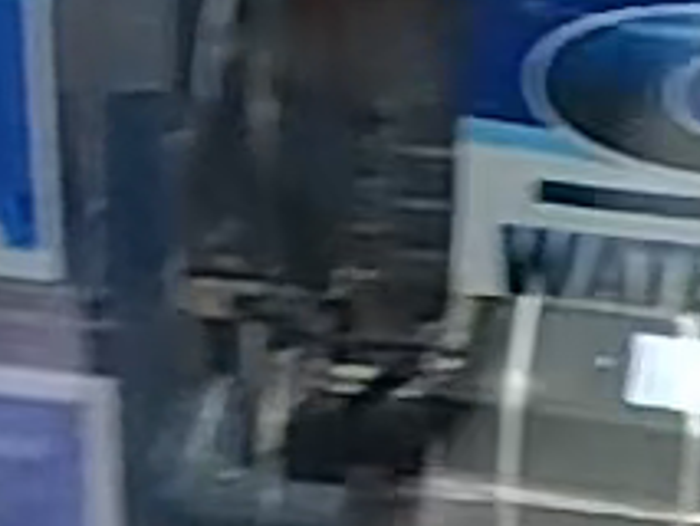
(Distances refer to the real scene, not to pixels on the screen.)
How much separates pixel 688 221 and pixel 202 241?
594 millimetres

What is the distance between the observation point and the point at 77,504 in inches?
31.44

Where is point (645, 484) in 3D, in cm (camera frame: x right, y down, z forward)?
(9.8, 7.4, 63.5)

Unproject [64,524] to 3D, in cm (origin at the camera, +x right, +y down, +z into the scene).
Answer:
(-11.8, 10.8, 80.7)

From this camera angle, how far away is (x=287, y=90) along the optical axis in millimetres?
1252

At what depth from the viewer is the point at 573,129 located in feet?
2.302

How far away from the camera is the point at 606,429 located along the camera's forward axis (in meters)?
0.634

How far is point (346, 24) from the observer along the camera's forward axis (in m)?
1.249

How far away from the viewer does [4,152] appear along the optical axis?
71.8cm

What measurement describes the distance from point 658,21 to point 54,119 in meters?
0.222

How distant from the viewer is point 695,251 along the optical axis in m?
0.725

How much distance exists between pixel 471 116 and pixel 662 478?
15.5cm

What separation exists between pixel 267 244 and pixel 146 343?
1.731ft

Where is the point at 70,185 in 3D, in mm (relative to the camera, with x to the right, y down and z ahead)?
(-104, -29, 722)

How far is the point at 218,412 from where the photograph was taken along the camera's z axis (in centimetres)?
75.5

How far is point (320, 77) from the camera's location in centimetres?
125.7
